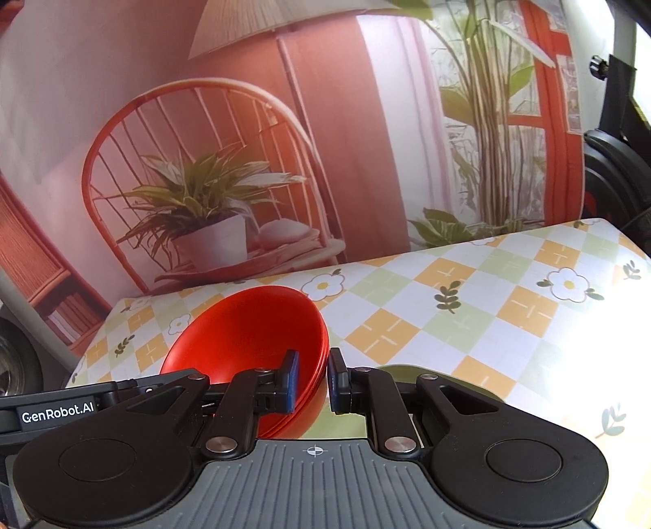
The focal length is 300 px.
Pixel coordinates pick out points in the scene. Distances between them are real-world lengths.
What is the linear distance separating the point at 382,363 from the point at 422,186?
321mm

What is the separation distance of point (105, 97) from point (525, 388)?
630 mm

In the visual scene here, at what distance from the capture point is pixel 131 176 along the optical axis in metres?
0.415

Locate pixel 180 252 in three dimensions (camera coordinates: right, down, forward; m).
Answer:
(-0.249, -0.061, 0.544)

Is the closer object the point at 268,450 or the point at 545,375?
the point at 268,450

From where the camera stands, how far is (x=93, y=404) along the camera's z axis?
0.149 metres

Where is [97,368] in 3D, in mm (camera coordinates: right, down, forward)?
(-369, 146, 416)

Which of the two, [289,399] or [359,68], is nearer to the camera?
[289,399]

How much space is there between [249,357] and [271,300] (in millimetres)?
43

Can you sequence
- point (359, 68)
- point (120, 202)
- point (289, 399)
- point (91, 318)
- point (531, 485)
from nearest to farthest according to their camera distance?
1. point (531, 485)
2. point (289, 399)
3. point (359, 68)
4. point (120, 202)
5. point (91, 318)

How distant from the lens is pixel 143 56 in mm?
288

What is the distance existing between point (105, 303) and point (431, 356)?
69.3 centimetres

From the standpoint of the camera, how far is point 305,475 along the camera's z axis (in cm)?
4.7

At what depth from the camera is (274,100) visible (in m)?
0.368

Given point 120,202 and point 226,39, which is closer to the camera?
point 226,39

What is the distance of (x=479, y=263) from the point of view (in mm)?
339

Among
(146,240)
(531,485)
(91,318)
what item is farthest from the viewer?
(91,318)

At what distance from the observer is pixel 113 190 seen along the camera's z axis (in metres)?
0.424

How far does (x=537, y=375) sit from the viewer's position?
0.685 ft

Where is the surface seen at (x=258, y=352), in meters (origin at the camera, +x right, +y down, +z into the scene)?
(-0.034, 0.045, 0.195)

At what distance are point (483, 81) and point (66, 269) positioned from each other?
34.53 inches

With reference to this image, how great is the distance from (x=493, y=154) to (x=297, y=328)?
1.533 ft

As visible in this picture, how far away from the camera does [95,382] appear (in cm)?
38.9
